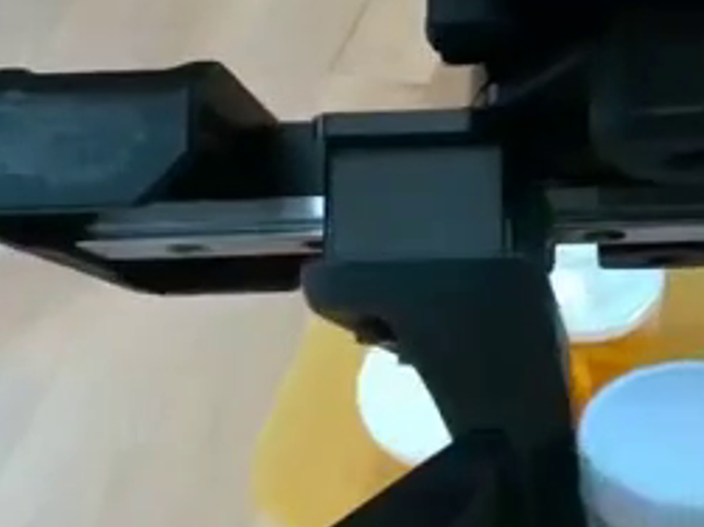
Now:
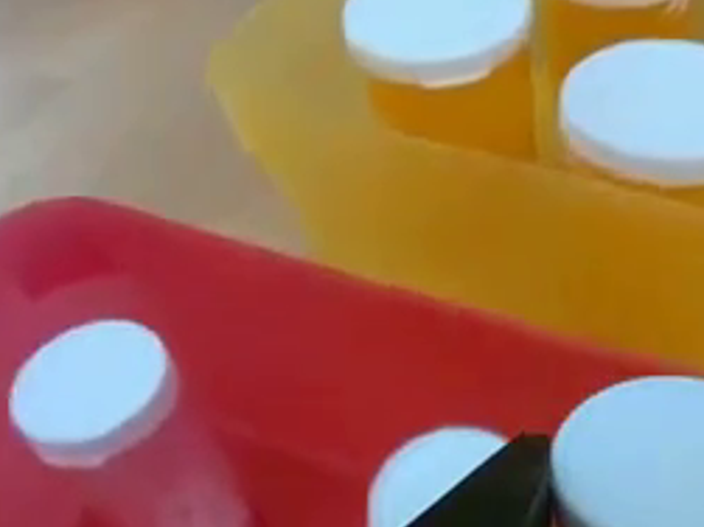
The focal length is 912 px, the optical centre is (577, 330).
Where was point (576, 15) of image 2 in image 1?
hidden
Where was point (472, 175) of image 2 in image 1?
out of view
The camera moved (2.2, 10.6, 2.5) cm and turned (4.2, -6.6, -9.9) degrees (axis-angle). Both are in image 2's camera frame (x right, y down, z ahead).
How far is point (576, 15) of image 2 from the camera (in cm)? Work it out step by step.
Match in image 1: hidden, so can't triangulate
Depth ~ 23.2 cm
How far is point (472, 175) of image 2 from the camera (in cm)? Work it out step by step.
Match in image 1: out of view, so can't triangulate
Depth ~ 19.1 cm
